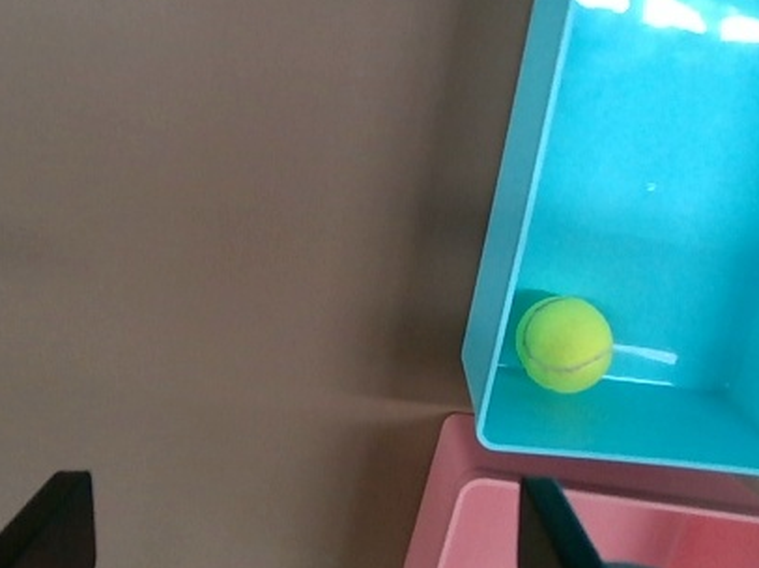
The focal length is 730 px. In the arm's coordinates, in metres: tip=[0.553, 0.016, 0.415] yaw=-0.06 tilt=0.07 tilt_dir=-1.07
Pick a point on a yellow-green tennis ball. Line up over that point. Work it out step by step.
Yellow-green tennis ball: at (565, 337)
Going straight down, the gripper lands at: (321, 227)
Error right in the picture ≈ 0.166 m
Error up in the picture ≈ -0.073 m
Picture right, in the arm's axes = (cos(yaw), sin(yaw)) = (cos(-0.06), sin(-0.06)) = (0.998, -0.060)
Picture up, in the arm's axes = (-sin(yaw), cos(yaw)) = (0.060, 0.998)
Move = error right × picture right + error up × picture up = 0.166 × (0.998, -0.060) + (-0.073) × (0.060, 0.998) = (0.161, -0.083) m
Goal = tip + move = (0.553, 0.016) + (0.161, -0.083) = (0.714, -0.067) m
Length of the move = √(0.161² + (-0.083)²) = 0.181 m
Already lined up (within 0.02 m)? 0.181 ≥ 0.02, so no
